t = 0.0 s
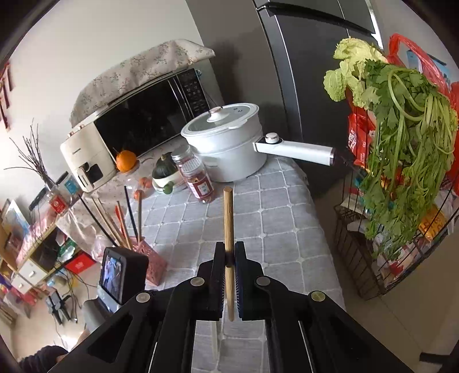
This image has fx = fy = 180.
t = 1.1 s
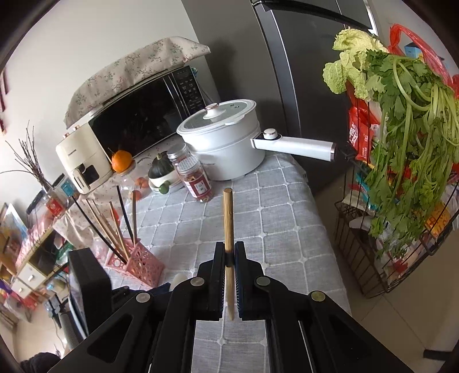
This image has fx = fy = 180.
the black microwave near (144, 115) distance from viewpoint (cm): 55
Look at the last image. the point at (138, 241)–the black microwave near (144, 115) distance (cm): 49
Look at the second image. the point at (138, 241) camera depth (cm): 30
